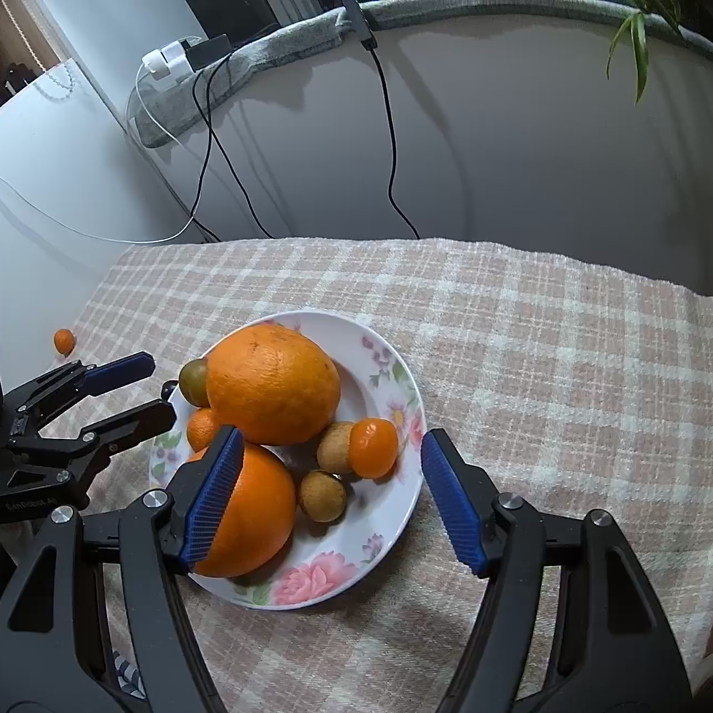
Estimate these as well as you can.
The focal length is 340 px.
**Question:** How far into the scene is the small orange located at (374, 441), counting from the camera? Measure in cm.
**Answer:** Around 14.6 centimeters.

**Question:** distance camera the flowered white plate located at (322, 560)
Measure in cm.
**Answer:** Close to 14.0 centimeters.

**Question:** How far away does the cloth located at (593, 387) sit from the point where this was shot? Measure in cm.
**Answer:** Approximately 15.1 centimeters.

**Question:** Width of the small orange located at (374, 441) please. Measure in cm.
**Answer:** roughly 2.2 centimeters

